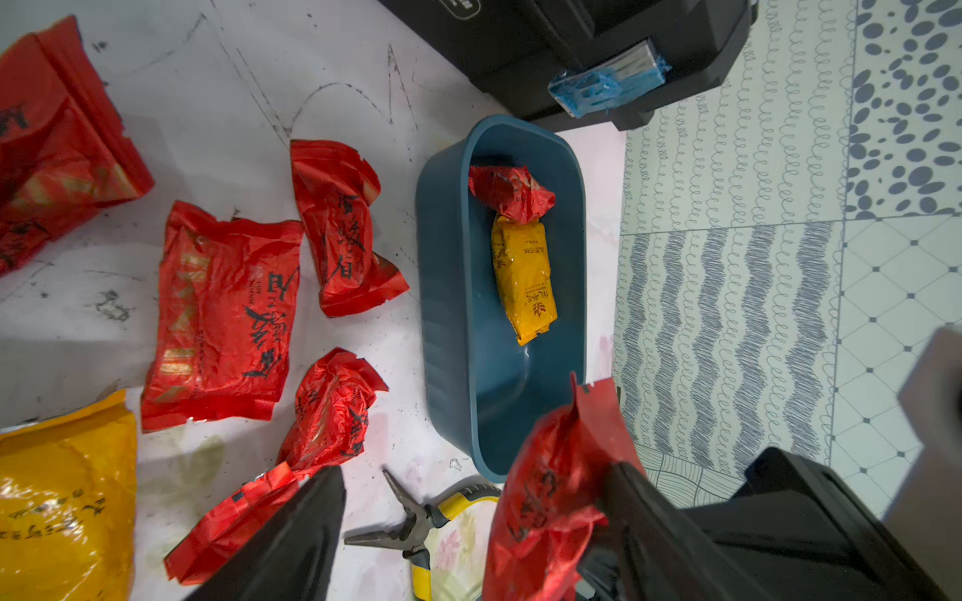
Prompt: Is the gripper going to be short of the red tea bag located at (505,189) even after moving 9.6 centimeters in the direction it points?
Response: yes

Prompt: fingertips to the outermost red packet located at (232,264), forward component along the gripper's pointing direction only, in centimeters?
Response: 8.0 centimeters

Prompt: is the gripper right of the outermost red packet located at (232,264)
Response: yes

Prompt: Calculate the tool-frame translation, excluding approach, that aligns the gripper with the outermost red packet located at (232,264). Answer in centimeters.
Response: left 11.0 centimeters, up 3.0 centimeters

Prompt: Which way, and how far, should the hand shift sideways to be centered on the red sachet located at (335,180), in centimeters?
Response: left 7.4 centimeters

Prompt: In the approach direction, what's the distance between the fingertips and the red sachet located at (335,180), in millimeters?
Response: 124 millimeters

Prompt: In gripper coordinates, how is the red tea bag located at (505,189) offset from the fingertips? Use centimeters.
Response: right 2.4 centimeters, up 3.8 centimeters, forward 20.3 centimeters

